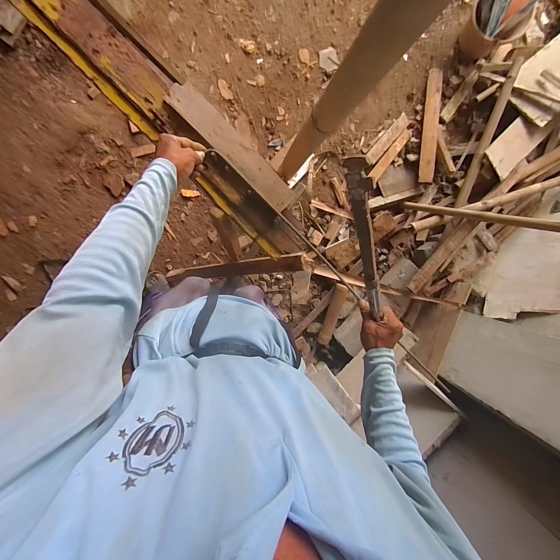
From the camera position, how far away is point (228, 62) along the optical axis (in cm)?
127.0

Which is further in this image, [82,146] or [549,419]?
[82,146]

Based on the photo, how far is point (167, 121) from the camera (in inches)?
22.27

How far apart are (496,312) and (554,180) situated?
28.07 inches

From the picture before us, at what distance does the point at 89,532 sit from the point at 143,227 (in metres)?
0.334

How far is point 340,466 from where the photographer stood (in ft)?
0.822

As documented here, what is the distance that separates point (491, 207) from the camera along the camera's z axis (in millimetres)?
1288

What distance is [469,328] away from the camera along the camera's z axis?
1308mm

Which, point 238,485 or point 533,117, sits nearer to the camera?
point 238,485

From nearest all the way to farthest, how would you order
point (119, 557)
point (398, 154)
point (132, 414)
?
1. point (119, 557)
2. point (132, 414)
3. point (398, 154)

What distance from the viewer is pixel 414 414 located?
1.172 metres

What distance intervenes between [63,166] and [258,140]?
2.974 ft

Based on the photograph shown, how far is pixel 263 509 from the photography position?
0.546 ft

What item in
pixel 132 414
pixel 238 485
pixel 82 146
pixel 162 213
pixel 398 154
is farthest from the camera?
pixel 398 154

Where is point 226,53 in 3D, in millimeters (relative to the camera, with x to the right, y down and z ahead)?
(-255, -1081, 1259)

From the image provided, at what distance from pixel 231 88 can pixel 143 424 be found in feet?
4.961

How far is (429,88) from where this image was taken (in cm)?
140.6

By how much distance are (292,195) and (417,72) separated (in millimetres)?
1434

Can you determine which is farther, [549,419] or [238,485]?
[549,419]

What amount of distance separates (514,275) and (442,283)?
1.311ft

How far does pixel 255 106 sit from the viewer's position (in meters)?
1.325

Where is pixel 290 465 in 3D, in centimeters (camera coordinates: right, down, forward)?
(0.9, 14.9, 21.1)

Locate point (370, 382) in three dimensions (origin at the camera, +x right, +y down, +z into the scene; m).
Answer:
(0.183, 0.207, 0.533)
